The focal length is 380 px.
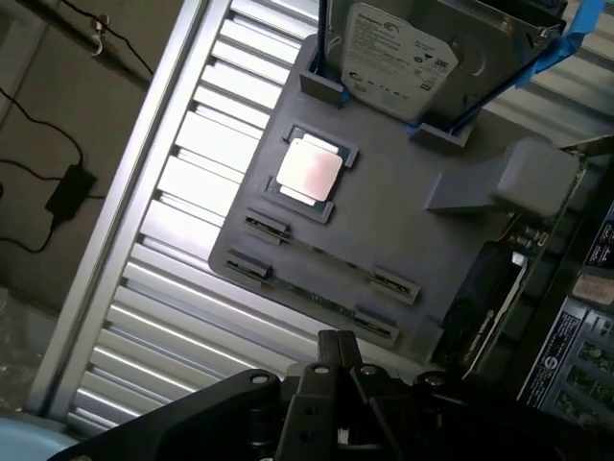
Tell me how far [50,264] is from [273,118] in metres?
1.196

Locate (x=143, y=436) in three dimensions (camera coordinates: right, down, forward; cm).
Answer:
(-3.4, 4.2, 7.8)

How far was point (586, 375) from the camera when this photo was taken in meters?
0.265

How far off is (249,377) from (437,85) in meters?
0.195

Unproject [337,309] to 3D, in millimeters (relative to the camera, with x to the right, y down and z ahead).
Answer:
(25, 60, 306)

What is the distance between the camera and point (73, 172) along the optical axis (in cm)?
116.7

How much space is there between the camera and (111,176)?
1.162 meters

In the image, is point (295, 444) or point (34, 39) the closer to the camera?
point (295, 444)

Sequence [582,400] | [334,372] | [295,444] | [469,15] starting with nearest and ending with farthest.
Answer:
[295,444] < [334,372] < [469,15] < [582,400]

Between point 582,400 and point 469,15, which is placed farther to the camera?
point 582,400

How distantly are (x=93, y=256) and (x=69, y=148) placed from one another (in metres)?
1.055

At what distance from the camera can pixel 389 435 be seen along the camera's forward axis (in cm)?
7.6

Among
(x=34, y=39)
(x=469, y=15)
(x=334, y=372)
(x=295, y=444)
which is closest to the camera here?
(x=295, y=444)

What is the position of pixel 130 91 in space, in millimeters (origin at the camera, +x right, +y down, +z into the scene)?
(-536, -438, 1146)

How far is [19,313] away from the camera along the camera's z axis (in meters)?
0.990

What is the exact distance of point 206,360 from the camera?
31.9cm

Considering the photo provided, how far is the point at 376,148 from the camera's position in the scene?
11.77 inches

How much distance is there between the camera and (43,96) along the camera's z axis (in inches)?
45.62

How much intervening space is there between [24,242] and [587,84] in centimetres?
143.8

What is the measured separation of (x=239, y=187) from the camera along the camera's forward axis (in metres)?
0.306

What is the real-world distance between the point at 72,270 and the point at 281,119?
45.45 inches

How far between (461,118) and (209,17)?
0.711ft

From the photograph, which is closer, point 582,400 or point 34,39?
point 582,400
